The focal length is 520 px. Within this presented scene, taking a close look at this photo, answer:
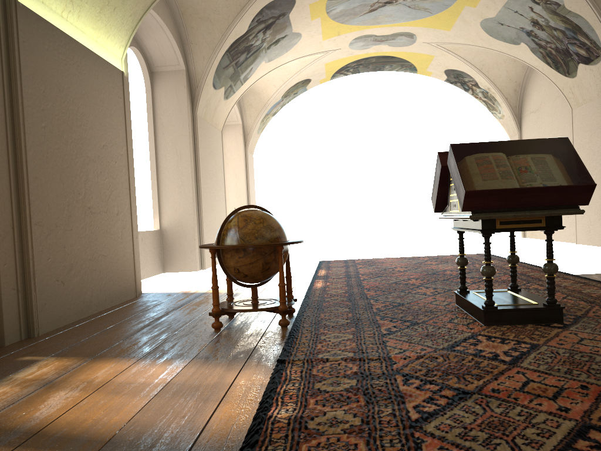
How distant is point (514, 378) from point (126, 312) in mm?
5635

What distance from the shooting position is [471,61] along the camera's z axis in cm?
1945

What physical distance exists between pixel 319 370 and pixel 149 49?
439 inches

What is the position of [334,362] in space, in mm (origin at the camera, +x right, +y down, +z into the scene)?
(282, 1059, 4352)

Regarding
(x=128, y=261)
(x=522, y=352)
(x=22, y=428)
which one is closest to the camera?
(x=22, y=428)

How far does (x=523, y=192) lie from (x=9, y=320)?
5.68 meters

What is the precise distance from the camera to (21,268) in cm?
612

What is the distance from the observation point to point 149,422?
3315mm

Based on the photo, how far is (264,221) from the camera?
610 centimetres

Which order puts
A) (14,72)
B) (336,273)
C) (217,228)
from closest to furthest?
(14,72), (336,273), (217,228)

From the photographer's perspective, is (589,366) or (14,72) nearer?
(589,366)

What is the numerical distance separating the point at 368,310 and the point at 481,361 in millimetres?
2582

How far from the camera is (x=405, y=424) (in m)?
2.99

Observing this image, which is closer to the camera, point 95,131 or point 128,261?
point 95,131

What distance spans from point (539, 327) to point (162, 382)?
3684 millimetres

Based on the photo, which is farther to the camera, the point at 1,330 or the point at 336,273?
the point at 336,273

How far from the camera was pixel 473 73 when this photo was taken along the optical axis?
20.2 meters

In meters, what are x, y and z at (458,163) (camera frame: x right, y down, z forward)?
(1.64, -0.75, 5.43)

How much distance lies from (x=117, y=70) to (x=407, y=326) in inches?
261

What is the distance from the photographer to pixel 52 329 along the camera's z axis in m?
6.55

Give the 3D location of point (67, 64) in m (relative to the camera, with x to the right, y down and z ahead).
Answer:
(-3.24, -2.39, 7.25)

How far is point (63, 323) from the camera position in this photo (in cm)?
680

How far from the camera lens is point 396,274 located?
34.3 ft
